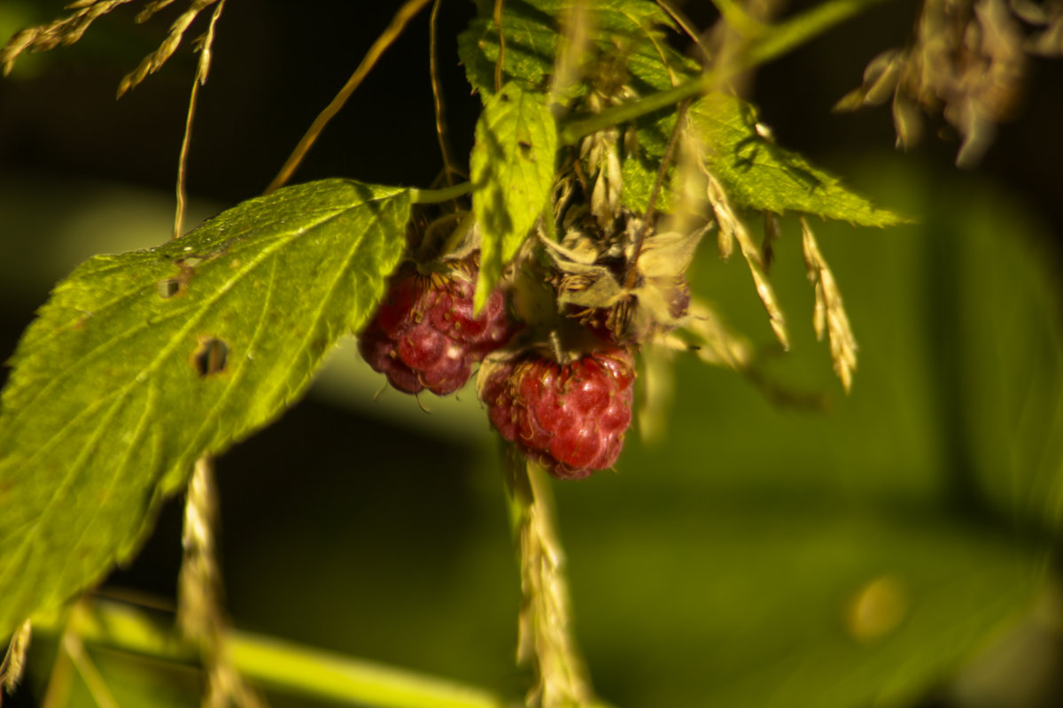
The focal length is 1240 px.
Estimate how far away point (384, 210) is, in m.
0.12
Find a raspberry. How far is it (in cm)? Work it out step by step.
Location: (432, 329)
Endpoints: (366, 360), (503, 298)
Size in the image = sqrt((503 - 366)**2 + (360 - 298)**2) = 150 px
Actual size ~ 1.5 cm
Depth = focal length * actual size / size in the image = 1240 * 1.5 / 150 = 12.4 cm
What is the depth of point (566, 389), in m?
0.13
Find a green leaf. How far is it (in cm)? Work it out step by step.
Location: (510, 175)
Endpoints: (478, 307), (519, 86)
Size in the image = sqrt((519 - 478)**2 + (307 - 86)**2) = 225 px
Actual size ~ 2.1 cm
Depth = focal length * actual size / size in the image = 1240 * 2.1 / 225 = 11.6 cm
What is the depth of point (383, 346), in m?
0.13
